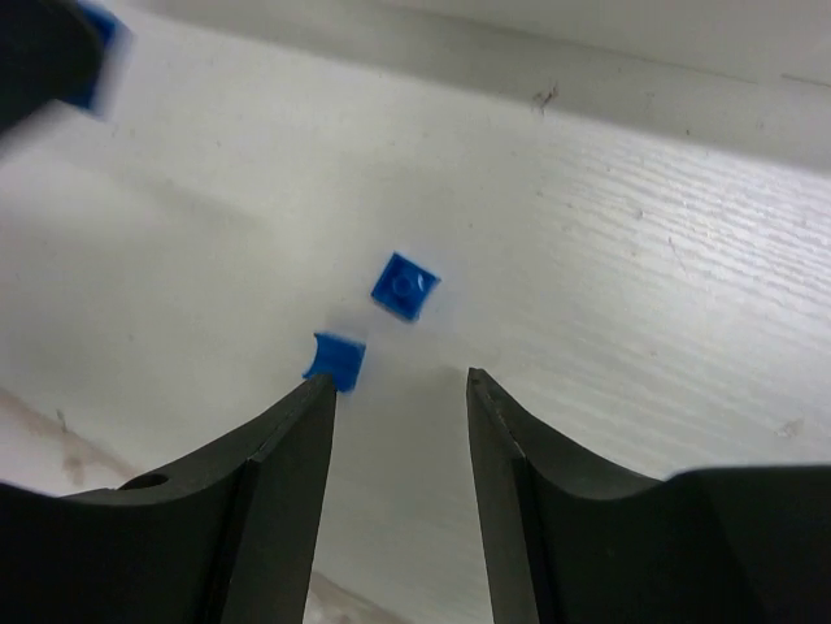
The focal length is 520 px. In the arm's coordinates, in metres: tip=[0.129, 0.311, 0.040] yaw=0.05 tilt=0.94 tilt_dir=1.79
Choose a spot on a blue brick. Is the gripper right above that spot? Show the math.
Blue brick: at (403, 289)
Going straight down, the gripper lands at: (414, 377)
Offset right in the image ~ -0.002 m
Offset up in the image ~ 0.028 m
Image right, in the arm's axes = (cos(yaw), sin(yaw)) = (cos(0.05), sin(0.05)) = (0.999, 0.050)
Image up, in the arm's axes = (-sin(yaw), cos(yaw)) = (-0.050, 0.999)
Move = offset right * image right + offset up * image up = -0.002 * (0.999, 0.050) + 0.028 * (-0.050, 0.999) = (-0.003, 0.028) m
Goal = tip + move = (0.129, 0.311) + (-0.003, 0.028) = (0.126, 0.339) m
Length of the move = sqrt((-0.003)**2 + 0.028**2) = 0.028 m
Lined up (within 0.02 m)? 0.028 >= 0.02, so no
